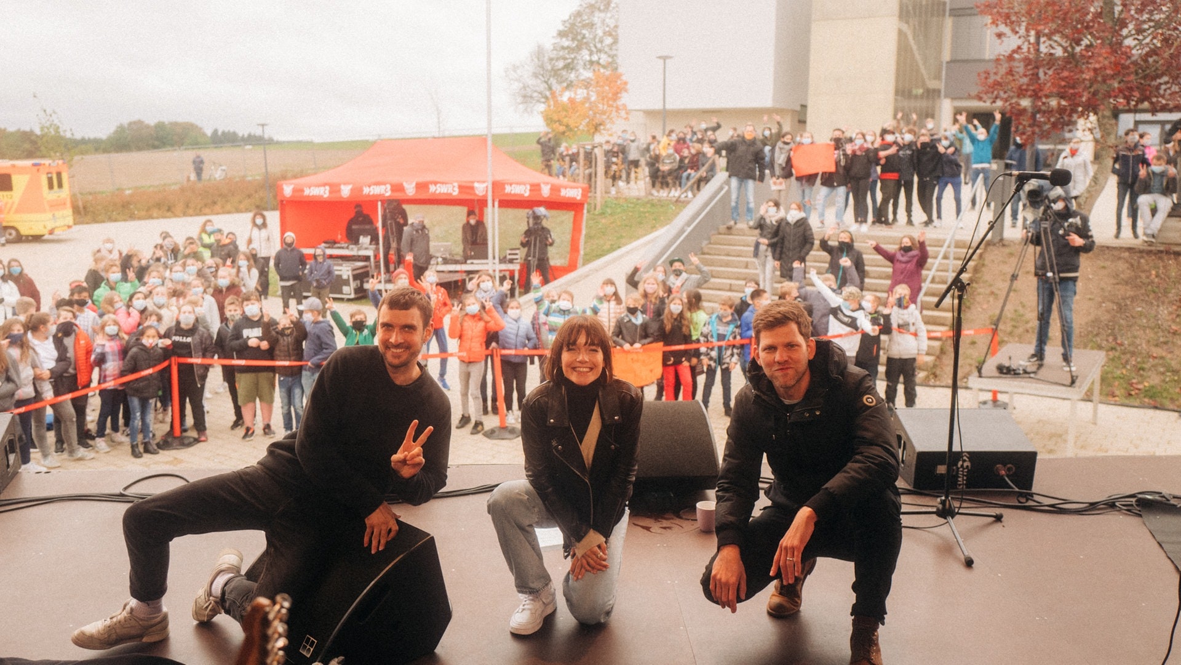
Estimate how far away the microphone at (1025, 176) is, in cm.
415.6
